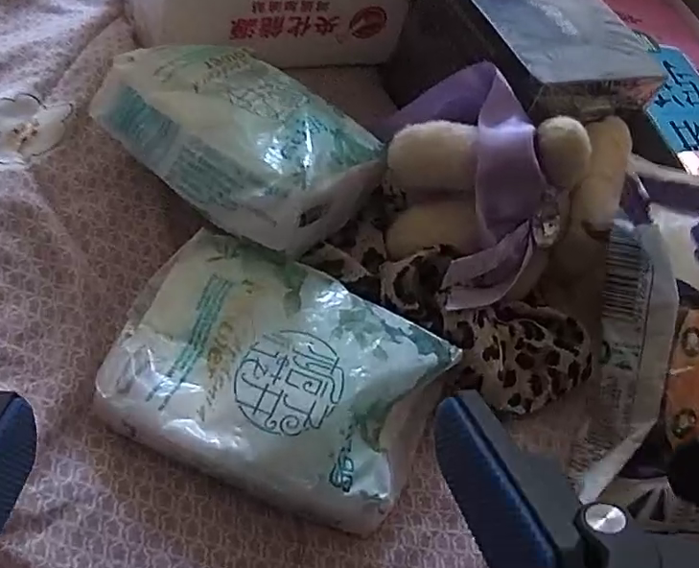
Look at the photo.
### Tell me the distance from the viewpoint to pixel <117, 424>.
Maybe 12.8 cm.

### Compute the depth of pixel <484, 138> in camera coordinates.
Approximately 15.9 cm.

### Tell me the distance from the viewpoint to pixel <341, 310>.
Close to 14.5 cm.

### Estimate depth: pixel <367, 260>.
Somewhere near 16.7 cm.

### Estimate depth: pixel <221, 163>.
The camera is 14.4 cm from pixel <221, 163>.

